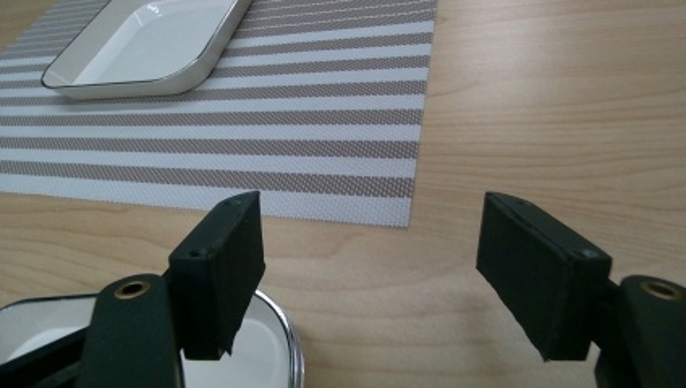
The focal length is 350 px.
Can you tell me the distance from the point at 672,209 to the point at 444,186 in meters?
0.082

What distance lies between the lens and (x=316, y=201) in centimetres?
16.9

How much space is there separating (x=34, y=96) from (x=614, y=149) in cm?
41.2

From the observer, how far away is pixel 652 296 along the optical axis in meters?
0.063

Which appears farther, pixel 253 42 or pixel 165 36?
pixel 165 36

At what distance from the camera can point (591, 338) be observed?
0.230 feet

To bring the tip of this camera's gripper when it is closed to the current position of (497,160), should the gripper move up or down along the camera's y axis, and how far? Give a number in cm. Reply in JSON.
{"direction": "up", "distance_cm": 2.4}

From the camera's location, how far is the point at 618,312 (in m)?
0.064

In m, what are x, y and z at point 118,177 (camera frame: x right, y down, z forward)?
(-0.137, -0.011, 0.214)

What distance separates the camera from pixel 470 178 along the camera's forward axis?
15.7 centimetres

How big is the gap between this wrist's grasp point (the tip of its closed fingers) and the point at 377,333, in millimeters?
48

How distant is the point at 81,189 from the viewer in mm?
217

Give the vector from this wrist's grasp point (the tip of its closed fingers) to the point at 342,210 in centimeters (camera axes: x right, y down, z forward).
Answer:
(-0.9, -0.1, 5.1)

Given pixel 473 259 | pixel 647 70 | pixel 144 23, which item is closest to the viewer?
pixel 473 259

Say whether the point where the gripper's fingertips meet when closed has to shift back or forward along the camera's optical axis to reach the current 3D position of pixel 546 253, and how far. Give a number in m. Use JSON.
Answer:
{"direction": "back", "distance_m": 0.039}

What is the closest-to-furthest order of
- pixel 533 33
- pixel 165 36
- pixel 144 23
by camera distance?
1. pixel 533 33
2. pixel 165 36
3. pixel 144 23

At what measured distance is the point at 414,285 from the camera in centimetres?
13.7

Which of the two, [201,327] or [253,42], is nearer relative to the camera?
[201,327]

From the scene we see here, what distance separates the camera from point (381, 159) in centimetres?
17.4

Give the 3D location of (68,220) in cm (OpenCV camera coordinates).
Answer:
(-16.0, 1.5, 20.5)

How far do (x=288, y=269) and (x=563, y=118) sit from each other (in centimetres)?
14.4

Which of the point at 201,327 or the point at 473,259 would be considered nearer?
the point at 201,327

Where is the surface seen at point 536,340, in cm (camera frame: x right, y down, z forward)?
(4.3, 3.2, 7.7)

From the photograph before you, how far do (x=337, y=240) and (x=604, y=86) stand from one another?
146 mm

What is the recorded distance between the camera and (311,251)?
0.512 ft

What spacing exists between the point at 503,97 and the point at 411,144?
53 millimetres

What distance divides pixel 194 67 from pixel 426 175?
0.570ft
